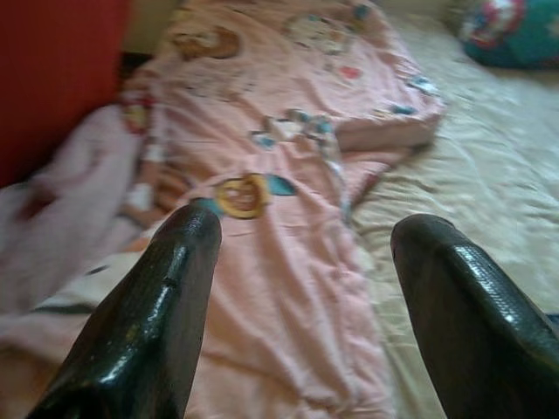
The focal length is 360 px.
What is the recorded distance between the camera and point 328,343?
13.69 inches

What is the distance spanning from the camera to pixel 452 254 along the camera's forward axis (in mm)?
74

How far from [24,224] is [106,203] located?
0.080 m

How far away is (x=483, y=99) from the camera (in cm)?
91.0

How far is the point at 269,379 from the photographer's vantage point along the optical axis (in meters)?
0.319

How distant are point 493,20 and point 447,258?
123.1 cm

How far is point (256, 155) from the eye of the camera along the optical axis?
19.89 inches

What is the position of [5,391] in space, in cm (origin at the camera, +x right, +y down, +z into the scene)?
(-20.5, 13.6, 26.2)

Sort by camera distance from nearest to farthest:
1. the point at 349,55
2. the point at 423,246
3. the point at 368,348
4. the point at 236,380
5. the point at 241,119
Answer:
1. the point at 423,246
2. the point at 236,380
3. the point at 368,348
4. the point at 241,119
5. the point at 349,55

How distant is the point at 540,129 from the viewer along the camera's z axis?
0.849 m

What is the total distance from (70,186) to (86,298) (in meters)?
0.155

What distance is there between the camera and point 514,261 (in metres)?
0.531

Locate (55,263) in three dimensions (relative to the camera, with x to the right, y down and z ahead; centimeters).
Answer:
(-21.3, 5.1, 33.0)

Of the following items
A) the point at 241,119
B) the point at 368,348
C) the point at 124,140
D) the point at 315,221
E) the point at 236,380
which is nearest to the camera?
the point at 236,380

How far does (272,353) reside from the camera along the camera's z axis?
0.325 meters

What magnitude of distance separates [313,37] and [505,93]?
54.9 cm

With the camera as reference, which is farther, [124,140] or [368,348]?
[124,140]

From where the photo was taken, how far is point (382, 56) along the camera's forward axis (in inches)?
36.48

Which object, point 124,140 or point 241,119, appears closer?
point 124,140

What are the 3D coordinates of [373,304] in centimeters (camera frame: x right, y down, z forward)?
(11.5, 11.8, 43.5)

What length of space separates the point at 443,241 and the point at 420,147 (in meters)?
0.682

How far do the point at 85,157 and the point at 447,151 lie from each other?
2.140 feet

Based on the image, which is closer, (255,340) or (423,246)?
(423,246)
